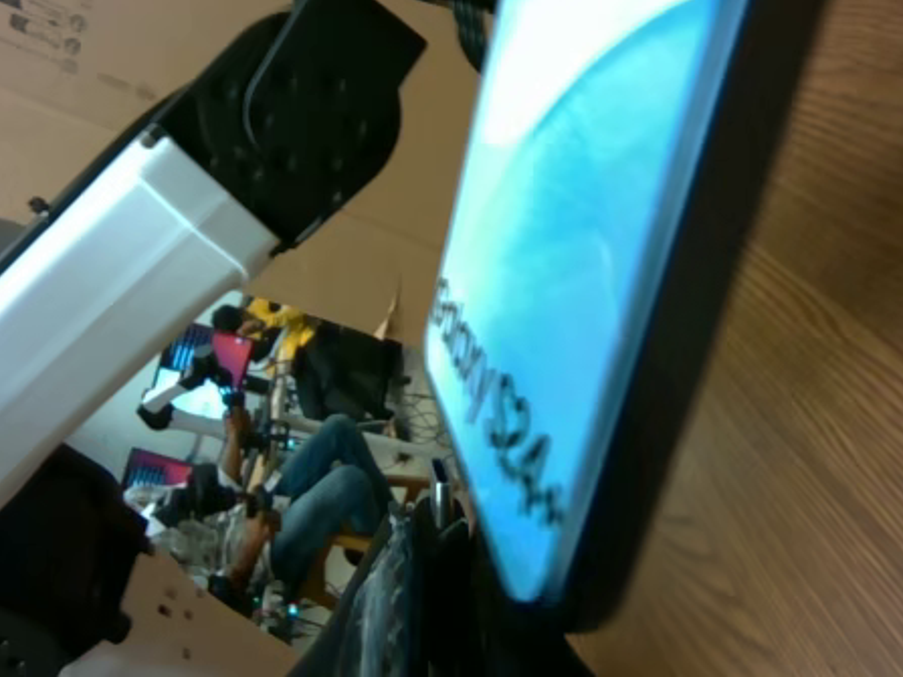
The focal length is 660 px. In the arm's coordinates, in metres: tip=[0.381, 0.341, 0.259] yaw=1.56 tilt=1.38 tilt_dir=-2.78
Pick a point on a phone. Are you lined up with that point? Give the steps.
Phone: at (651, 43)
Spot straight below the gripper: right of the image
Gap right in the image ≈ 0.068 m (measured parallel to the ground, though from here the point appears left of the landing spot)
Gap up in the image ≈ 0.017 m
Image right, in the arm's axes = (cos(yaw), sin(yaw)) = (cos(1.56), sin(1.56)) = (0.011, 1.000)
Image up, in the arm's axes = (-sin(yaw), cos(yaw)) = (-1.000, 0.011)
Move = gap right * image right + gap up * image up = 0.068 * (0.011, 1.000) + 0.017 * (-1.000, 0.011) = (-0.016, 0.068) m
Goal = tip + move = (0.381, 0.341) + (-0.016, 0.068) = (0.365, 0.409) m
Distance to move = sqrt((-0.016)^2 + 0.068^2) = 0.070 m
Lined up (within 0.02 m)? 0.070 >= 0.02, so no
